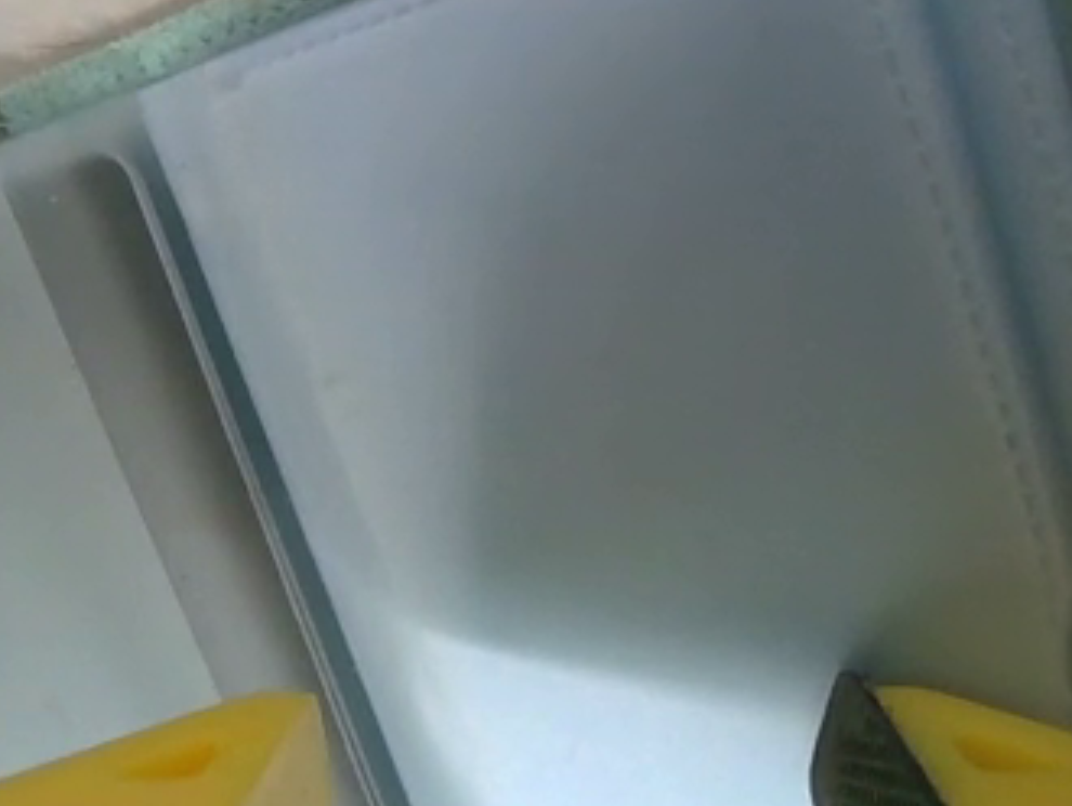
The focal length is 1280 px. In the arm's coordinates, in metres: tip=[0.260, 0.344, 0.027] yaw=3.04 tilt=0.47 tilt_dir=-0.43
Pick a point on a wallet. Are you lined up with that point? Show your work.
Wallet: pixel (726, 268)
Spot straight below the gripper: (633, 686)
Gap right in the image ≈ 0.007 m
Gap up in the image ≈ 0.035 m
Image right, in the arm's axes = (cos(yaw), sin(yaw)) = (cos(3.04), sin(3.04)) = (-0.995, 0.101)
Image up, in the arm's axes = (-sin(yaw), cos(yaw)) = (-0.101, -0.995)
Move = gap right × image right + gap up × image up = 0.007 × (-0.995, 0.101) + 0.035 × (-0.101, -0.995) = (-0.011, -0.034) m
Goal = tip + move = (0.260, 0.344) + (-0.011, -0.034) = (0.249, 0.310) m
Length of the move = √((-0.011)² + (-0.034)²) = 0.036 m
Lined up (within 0.02 m)? 0.036 ≥ 0.02, so no
